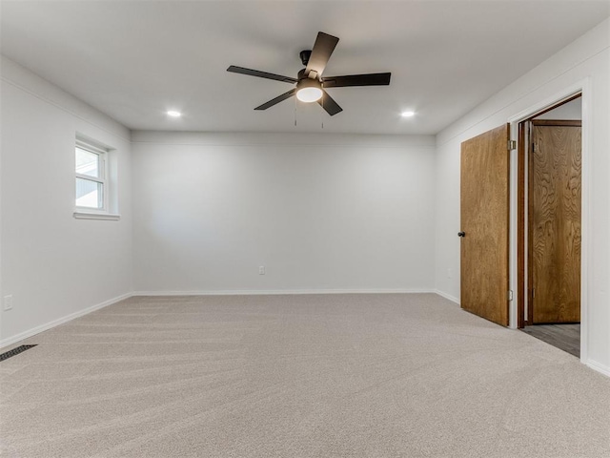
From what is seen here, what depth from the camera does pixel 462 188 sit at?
12.6ft

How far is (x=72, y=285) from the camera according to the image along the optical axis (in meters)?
3.45

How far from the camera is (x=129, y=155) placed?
4.67 metres

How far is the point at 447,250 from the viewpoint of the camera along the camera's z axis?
4.50m

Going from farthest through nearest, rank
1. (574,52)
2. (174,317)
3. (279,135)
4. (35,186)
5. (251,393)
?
1. (279,135)
2. (174,317)
3. (35,186)
4. (574,52)
5. (251,393)

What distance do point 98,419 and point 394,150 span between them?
4.67 meters

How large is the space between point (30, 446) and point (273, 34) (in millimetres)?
2769

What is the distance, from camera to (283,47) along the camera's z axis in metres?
2.46

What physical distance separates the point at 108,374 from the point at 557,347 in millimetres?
3499

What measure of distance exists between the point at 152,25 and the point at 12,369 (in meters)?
2.61

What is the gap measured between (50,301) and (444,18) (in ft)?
13.9

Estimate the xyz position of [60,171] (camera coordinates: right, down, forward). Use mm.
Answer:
(-2575, -607, 3283)

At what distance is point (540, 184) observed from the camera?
10.7ft

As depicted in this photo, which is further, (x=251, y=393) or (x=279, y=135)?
(x=279, y=135)

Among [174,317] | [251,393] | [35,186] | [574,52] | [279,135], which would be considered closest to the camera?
[251,393]

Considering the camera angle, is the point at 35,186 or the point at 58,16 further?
the point at 35,186

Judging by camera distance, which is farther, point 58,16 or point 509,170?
point 509,170

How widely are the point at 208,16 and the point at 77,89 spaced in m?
2.07

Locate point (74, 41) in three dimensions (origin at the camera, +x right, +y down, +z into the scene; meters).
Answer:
(-1.78, -1.45, 2.41)

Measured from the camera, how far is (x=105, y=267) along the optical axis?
405 cm

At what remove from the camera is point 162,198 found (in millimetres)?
4738

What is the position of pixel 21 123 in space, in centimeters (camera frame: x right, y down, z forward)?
(-255, -95, 280)

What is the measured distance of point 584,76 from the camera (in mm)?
2316
